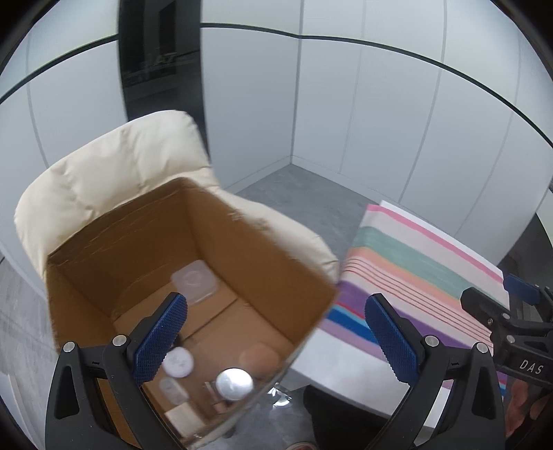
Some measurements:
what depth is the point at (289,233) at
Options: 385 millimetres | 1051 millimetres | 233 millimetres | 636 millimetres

385 millimetres

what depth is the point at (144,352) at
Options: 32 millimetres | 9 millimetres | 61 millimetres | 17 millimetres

61 millimetres

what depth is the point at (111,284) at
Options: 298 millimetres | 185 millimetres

298 millimetres

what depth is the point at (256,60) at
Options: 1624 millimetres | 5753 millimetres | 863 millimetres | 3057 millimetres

863 millimetres

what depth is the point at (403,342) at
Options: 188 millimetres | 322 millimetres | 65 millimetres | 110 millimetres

65 millimetres

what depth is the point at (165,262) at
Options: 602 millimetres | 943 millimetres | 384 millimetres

384 millimetres

